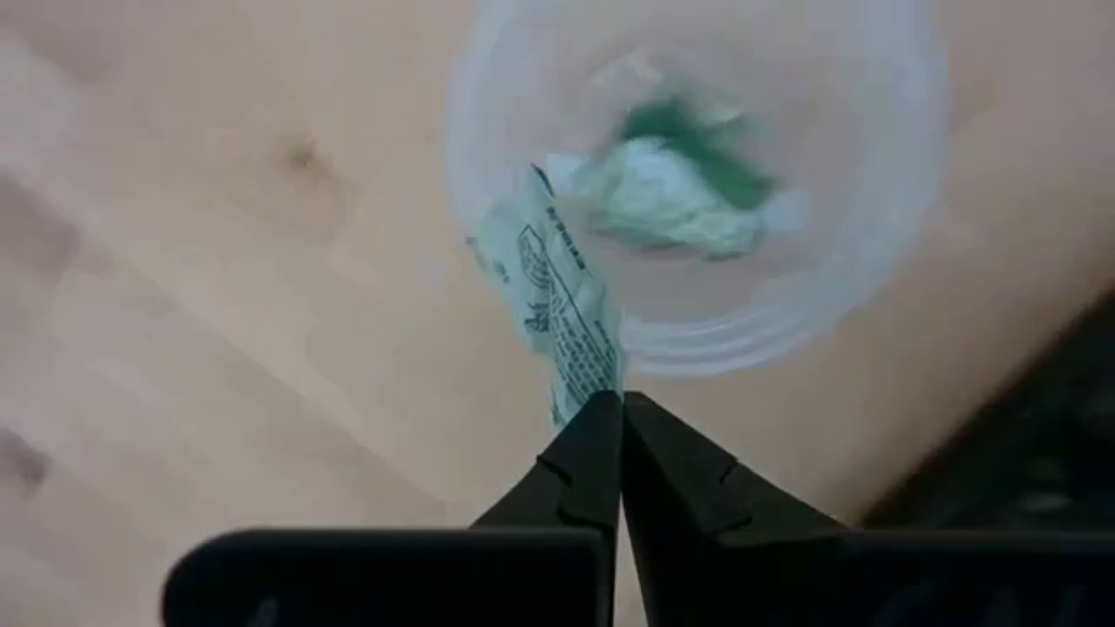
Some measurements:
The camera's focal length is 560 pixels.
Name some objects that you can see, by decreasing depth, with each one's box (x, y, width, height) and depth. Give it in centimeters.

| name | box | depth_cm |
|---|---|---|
| black object | [866, 294, 249, 237] | 16.8 |
| clear plastic bowl | [448, 0, 498, 376] | 16.5 |

